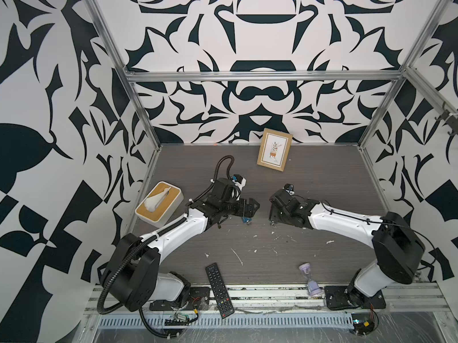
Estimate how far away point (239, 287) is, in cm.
78.6
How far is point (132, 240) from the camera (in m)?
0.448
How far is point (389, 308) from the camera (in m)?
0.732
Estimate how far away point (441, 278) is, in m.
0.777
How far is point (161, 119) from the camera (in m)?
1.149
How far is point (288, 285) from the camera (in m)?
0.791
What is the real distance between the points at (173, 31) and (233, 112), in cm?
43.2
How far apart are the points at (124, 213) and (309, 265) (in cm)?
78.3
